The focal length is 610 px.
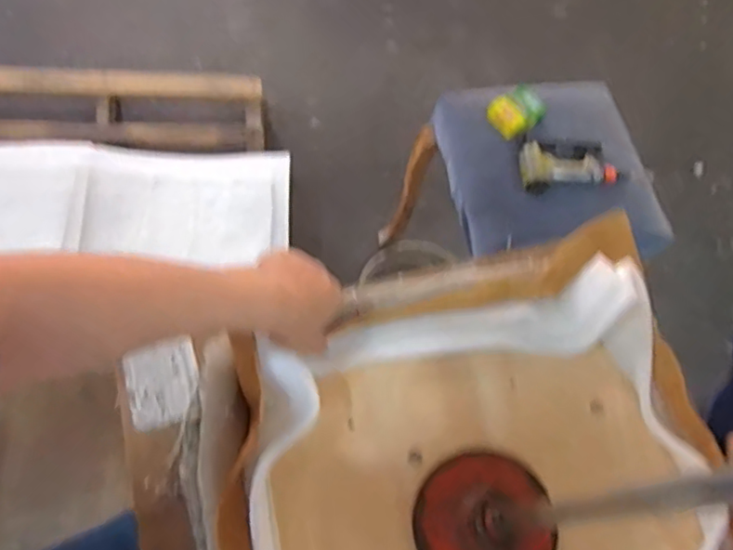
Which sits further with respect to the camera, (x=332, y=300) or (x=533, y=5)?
(x=533, y=5)

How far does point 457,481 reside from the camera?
2.045 feet

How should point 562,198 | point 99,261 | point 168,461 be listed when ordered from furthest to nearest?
1. point 562,198
2. point 168,461
3. point 99,261

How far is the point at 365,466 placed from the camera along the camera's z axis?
634 millimetres

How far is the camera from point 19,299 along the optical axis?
1.280 ft

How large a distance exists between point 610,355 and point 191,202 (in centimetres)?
138.1

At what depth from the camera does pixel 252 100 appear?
2.048m

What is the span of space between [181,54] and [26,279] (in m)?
2.049

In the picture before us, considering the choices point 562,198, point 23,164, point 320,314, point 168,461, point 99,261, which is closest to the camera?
point 99,261

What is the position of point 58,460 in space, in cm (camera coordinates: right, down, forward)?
(-67.5, 40.7, 133.8)

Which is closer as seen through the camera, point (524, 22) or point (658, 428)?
point (658, 428)

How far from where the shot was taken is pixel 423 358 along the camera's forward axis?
0.675 meters

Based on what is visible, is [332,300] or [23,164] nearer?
[332,300]

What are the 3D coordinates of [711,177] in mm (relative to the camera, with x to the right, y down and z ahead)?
(1291, -364, 2283)

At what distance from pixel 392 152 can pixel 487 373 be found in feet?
6.238

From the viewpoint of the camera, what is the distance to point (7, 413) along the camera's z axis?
4.378 ft

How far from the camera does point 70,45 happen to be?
220.2cm

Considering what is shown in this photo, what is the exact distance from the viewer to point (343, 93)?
234.0 centimetres

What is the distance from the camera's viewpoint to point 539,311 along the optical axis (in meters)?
0.684

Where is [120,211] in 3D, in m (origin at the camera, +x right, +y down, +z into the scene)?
(-0.669, -0.173, 1.657)

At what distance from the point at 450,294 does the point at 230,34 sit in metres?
1.852

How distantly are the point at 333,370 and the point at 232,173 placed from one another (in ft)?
4.127

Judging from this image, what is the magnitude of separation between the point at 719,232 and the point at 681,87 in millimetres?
743
